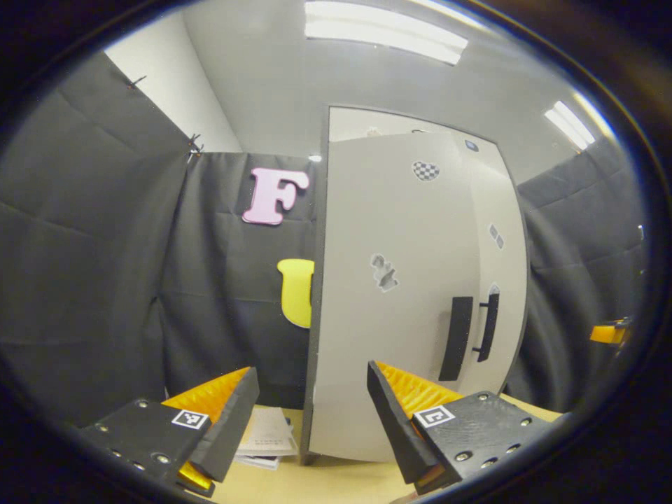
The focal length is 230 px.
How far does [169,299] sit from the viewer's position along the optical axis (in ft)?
2.134

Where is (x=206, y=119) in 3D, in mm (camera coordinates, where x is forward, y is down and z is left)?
(1303, -1265, 1004)

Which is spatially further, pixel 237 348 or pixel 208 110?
pixel 208 110

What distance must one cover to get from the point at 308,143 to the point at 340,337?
2547 mm

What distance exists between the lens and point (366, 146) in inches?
15.16

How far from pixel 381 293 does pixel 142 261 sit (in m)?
0.771

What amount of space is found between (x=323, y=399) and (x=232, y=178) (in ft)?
3.372

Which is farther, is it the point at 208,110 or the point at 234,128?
the point at 234,128

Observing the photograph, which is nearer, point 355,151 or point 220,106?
point 355,151

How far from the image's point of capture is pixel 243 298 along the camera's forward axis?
2.611 ft

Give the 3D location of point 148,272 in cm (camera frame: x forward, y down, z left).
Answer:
(58.6, 8.2, 65.7)

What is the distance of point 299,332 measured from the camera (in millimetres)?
834

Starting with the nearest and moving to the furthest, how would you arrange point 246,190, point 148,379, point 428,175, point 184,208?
point 428,175
point 148,379
point 184,208
point 246,190

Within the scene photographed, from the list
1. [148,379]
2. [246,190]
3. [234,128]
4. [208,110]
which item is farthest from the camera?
[234,128]

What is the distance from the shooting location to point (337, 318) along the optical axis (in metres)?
0.347

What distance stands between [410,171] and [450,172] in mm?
71

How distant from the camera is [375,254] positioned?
0.350 meters

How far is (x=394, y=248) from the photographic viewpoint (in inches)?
13.40

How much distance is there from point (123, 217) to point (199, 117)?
1.302m

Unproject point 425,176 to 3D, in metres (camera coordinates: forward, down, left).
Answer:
(0.335, -0.141, -0.154)

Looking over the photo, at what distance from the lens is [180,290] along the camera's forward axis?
685 mm

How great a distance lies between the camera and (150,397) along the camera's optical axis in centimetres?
41.8

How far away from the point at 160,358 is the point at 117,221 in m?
0.575
